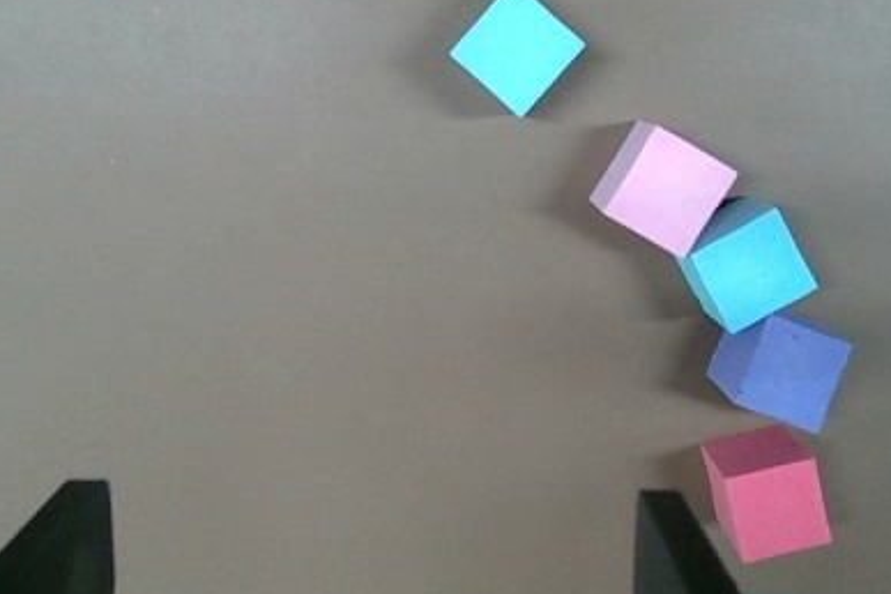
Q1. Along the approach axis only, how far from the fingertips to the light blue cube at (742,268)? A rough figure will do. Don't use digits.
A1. three hundred ninety millimetres

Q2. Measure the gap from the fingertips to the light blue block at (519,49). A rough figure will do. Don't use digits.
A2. four hundred eight millimetres

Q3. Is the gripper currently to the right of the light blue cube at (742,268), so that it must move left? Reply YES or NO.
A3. NO

